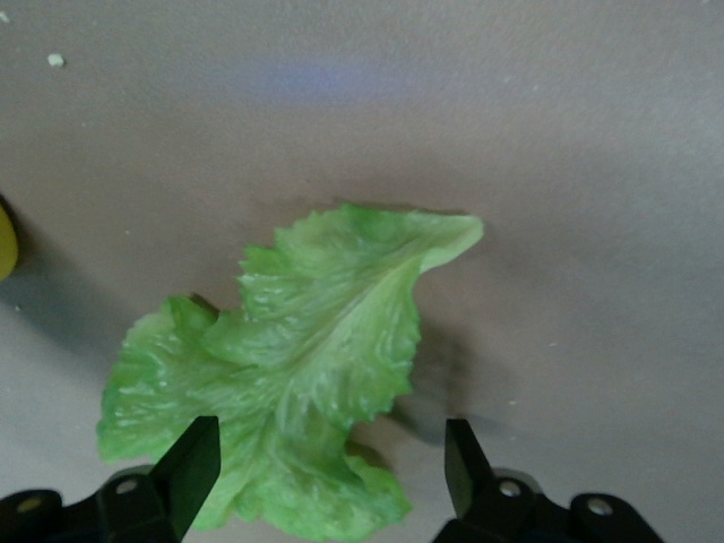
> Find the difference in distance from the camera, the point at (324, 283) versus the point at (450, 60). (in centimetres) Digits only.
2.5
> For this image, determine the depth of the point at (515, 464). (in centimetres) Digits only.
15.2
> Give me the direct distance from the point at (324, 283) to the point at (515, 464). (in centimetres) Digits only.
9.3
